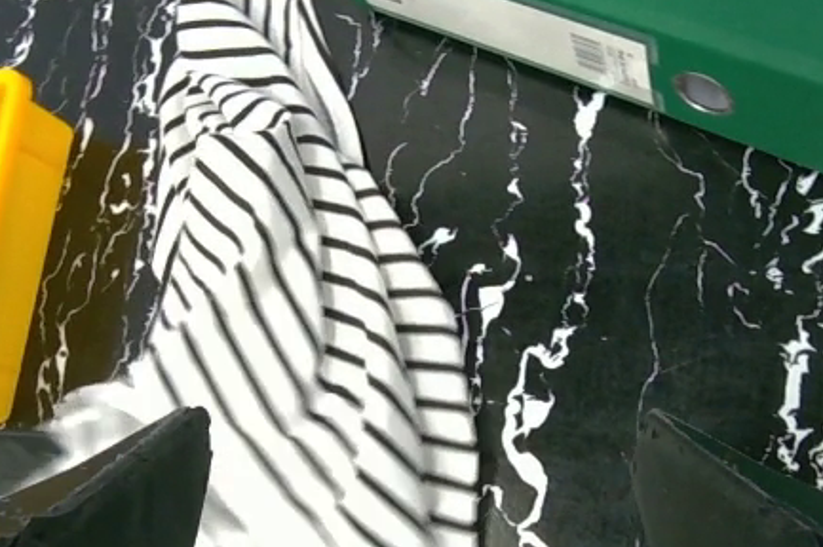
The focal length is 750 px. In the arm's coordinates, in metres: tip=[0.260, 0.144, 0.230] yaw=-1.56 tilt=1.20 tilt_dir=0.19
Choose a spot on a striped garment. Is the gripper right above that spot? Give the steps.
Striped garment: at (305, 325)
Where the gripper would land: (619, 496)
Offset right in the picture ≈ -0.134 m
Offset up in the picture ≈ 0.083 m
Picture right, in the arm's axes = (cos(yaw), sin(yaw)) = (cos(-1.56), sin(-1.56)) = (0.011, -1.000)
Picture up, in the arm's axes = (-sin(yaw), cos(yaw)) = (1.000, 0.011)
Move = offset right * picture right + offset up * picture up = -0.134 * (0.011, -1.000) + 0.083 * (1.000, 0.011) = (0.082, 0.135) m
Target = tip + move = (0.260, 0.144) + (0.082, 0.135) = (0.342, 0.279) m
Distance to move = sqrt(0.082^2 + 0.135^2) = 0.158 m
Lined up (within 0.02 m)? 0.158 >= 0.02, so no
